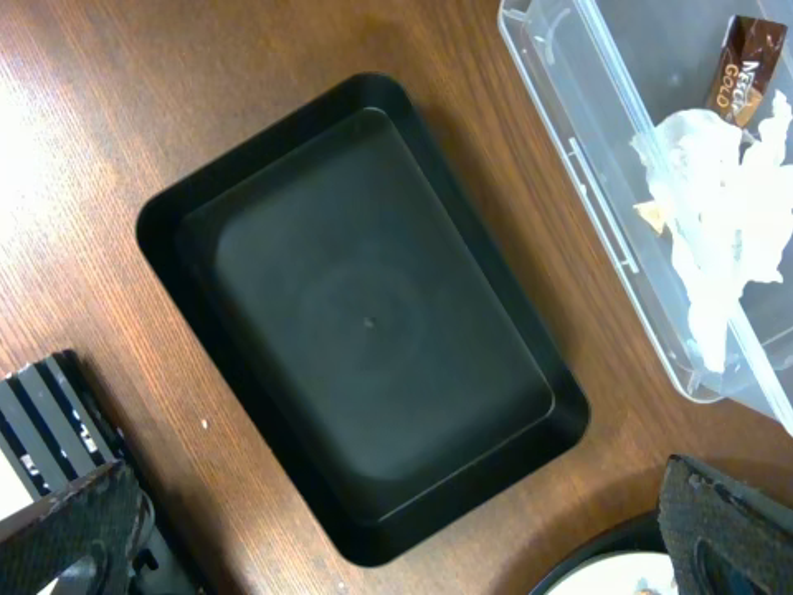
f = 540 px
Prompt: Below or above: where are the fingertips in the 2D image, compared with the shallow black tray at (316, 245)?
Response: below

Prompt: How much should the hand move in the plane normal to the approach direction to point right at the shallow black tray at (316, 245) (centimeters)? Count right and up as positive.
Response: [-5.9, -5.5]

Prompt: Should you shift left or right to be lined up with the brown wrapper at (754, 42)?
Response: right

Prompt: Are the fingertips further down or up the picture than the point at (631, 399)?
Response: down

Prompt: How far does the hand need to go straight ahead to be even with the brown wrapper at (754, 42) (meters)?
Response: 0.324

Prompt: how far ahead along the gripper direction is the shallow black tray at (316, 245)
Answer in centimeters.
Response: 27.0

